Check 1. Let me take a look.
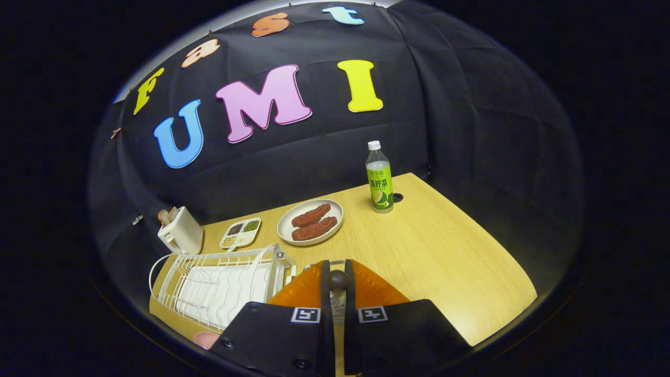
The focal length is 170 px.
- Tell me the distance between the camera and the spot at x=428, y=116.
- around 654 mm
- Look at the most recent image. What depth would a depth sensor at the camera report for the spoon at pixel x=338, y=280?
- around 103 mm
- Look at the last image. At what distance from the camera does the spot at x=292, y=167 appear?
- around 650 mm
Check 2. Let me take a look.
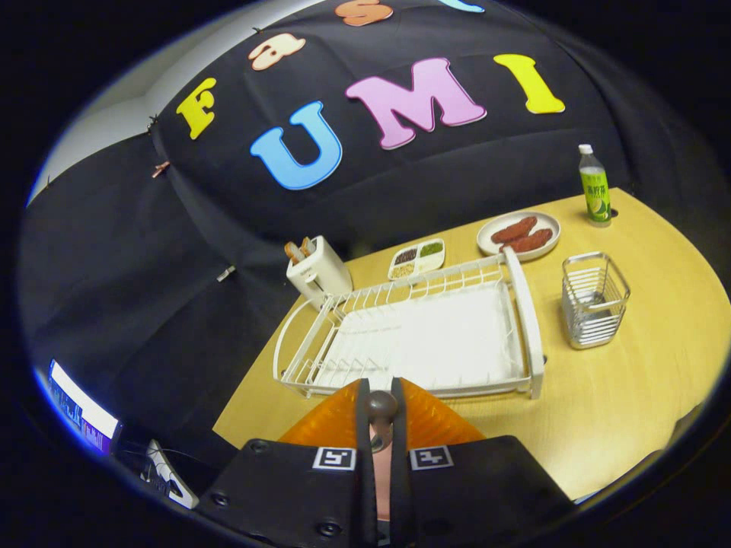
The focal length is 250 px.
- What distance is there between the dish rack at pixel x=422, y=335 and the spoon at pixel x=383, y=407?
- around 323 mm
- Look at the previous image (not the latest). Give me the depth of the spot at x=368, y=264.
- around 302 mm
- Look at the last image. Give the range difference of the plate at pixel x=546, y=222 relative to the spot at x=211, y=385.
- around -333 mm
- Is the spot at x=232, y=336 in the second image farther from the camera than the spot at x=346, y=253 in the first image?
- yes
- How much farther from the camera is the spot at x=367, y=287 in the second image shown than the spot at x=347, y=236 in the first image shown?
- 285 mm
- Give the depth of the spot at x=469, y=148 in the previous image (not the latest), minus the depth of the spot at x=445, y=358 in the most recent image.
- 192 mm
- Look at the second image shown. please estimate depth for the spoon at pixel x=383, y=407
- around 99 mm
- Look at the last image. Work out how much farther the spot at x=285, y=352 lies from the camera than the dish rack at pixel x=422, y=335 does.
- around 198 mm
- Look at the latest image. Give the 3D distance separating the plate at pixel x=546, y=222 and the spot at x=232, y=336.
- around 1236 mm
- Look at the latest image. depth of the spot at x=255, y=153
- around 741 mm
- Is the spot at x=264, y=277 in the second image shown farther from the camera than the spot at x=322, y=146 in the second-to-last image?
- yes
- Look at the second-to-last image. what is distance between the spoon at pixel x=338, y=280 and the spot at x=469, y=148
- around 741 mm
